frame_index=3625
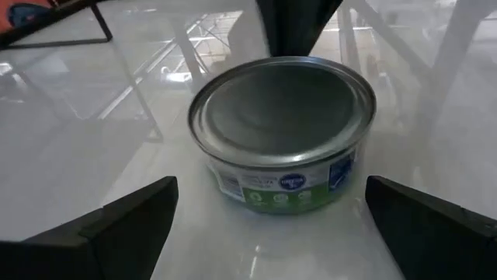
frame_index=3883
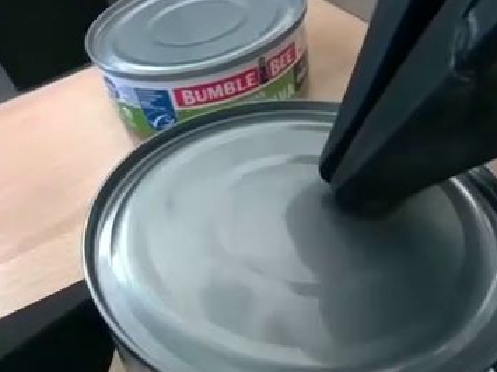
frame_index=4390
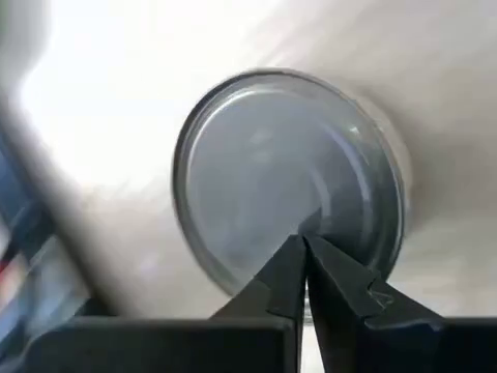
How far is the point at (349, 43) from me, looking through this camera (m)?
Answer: Its depth is about 0.118 m.
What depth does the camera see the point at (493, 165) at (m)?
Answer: It's about 0.101 m away.
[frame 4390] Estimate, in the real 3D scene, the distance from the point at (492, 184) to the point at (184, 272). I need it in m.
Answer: Around 0.165 m, point to point.
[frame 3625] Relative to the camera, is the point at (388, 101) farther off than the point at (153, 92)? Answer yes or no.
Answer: No.
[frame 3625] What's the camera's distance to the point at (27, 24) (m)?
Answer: The depth is 0.423 m.
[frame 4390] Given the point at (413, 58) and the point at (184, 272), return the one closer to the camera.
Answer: The point at (413, 58).
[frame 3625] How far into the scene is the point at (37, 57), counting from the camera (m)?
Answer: The point at (37, 57) sits about 0.320 m away.
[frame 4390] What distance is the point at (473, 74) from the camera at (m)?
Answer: About 0.098 m from the camera.
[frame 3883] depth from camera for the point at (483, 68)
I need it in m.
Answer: It's 0.068 m away.
